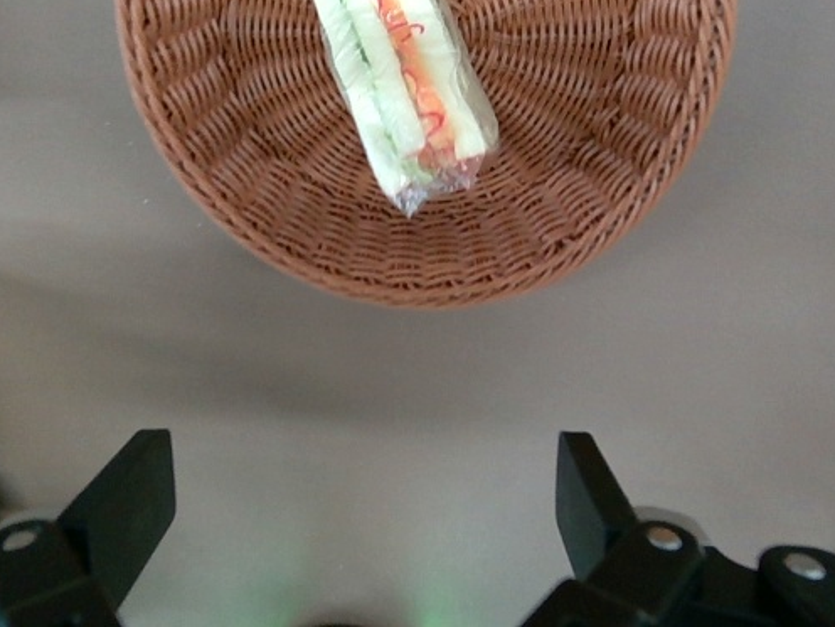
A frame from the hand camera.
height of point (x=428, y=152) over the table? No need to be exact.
0.12 m

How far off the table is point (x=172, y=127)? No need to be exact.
0.05 m

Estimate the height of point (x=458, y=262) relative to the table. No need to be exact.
0.04 m

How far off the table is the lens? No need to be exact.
0.37 m

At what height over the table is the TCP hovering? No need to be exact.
0.25 m

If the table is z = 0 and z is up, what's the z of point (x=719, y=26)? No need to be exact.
0.06 m

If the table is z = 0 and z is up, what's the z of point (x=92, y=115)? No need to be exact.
0.00 m

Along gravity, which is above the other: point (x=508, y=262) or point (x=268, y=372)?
Point (x=508, y=262)

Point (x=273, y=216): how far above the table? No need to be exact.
0.04 m

